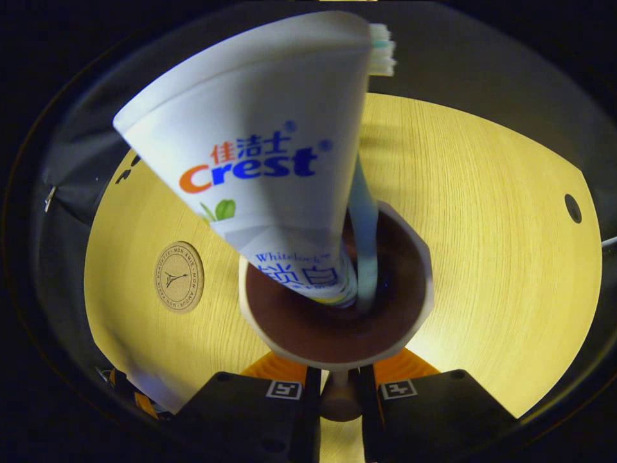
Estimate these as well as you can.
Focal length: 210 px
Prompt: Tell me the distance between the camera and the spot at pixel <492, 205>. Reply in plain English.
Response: The distance between the lens and the spot at pixel <492, 205> is 14.6 centimeters.

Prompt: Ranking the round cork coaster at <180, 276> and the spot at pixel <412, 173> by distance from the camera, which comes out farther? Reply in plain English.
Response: In terms of distance to the camera, between the round cork coaster at <180, 276> and the spot at pixel <412, 173> the larger belongs to the round cork coaster at <180, 276>.

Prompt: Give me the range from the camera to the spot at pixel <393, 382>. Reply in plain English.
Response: By my estimate, the spot at pixel <393, 382> is 5.4 centimeters from the camera.

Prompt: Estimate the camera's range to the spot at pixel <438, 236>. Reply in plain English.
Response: The spot at pixel <438, 236> is at a depth of 15.4 centimeters.

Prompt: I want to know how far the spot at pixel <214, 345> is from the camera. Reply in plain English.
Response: The camera is separated from the spot at pixel <214, 345> by 17.3 centimeters.

